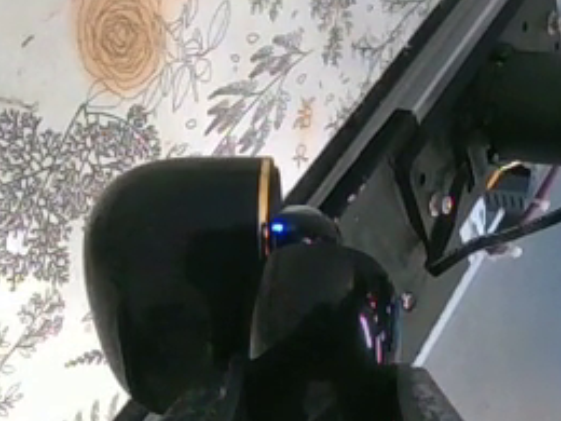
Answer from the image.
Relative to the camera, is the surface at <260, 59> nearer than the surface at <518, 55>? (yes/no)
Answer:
yes
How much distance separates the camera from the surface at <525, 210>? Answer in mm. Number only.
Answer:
605
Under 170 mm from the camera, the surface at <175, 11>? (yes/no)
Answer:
no
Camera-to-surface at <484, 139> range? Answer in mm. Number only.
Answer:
522
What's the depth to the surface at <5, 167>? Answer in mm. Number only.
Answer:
287
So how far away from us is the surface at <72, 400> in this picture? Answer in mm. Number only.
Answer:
320
